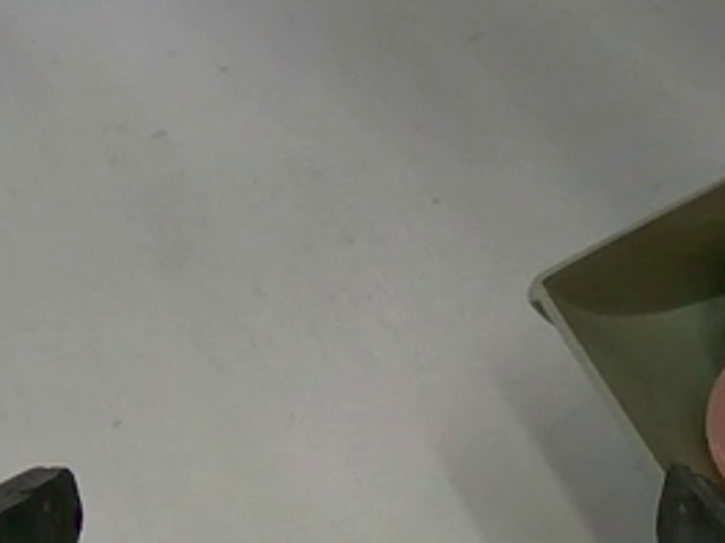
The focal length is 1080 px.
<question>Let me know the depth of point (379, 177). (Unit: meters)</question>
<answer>0.472 meters from the camera.</answer>
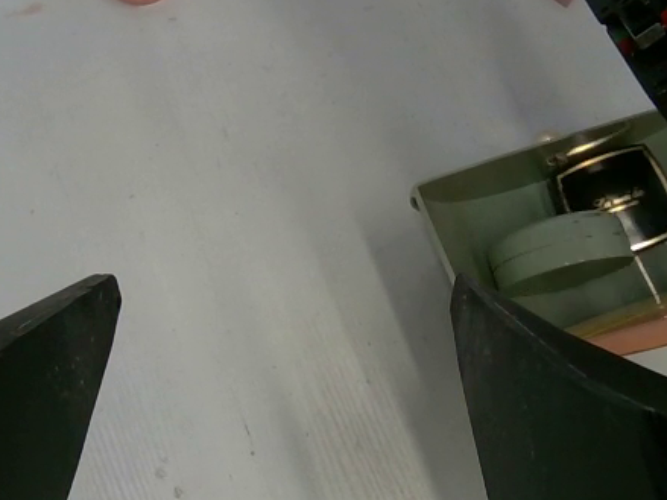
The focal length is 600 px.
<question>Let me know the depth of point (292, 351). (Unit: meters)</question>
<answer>0.382 meters from the camera.</answer>
